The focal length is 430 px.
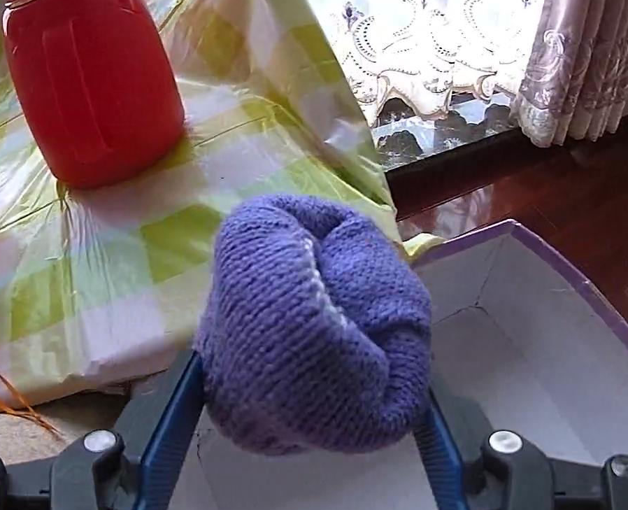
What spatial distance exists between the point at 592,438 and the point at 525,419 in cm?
6.5

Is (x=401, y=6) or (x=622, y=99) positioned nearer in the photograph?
(x=401, y=6)

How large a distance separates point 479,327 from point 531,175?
108.4 centimetres

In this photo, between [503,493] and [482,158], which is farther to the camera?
[482,158]

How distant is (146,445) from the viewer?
74 millimetres

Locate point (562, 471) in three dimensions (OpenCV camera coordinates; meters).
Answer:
(0.050, 0.043, 0.068)

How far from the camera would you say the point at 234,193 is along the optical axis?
11.88 inches

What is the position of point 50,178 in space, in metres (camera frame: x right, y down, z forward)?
(-0.245, -0.070, 0.343)

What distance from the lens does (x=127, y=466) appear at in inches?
2.73

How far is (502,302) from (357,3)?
0.761m

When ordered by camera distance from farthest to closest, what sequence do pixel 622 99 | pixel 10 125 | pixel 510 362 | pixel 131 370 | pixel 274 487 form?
pixel 622 99 > pixel 10 125 > pixel 510 362 > pixel 274 487 > pixel 131 370

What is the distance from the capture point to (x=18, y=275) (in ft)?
0.888

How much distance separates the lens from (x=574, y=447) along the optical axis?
0.949 feet

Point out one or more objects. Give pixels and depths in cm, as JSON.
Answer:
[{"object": "purple knitted roll", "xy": [312, 303], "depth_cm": 8.3}, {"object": "checked table", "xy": [103, 268], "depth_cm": 26.7}, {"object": "box", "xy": [613, 317], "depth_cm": 24.4}]

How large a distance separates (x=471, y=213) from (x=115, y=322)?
1097 mm

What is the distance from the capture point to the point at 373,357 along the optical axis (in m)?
0.081

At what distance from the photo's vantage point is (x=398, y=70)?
102.6 cm

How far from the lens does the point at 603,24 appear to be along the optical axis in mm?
828
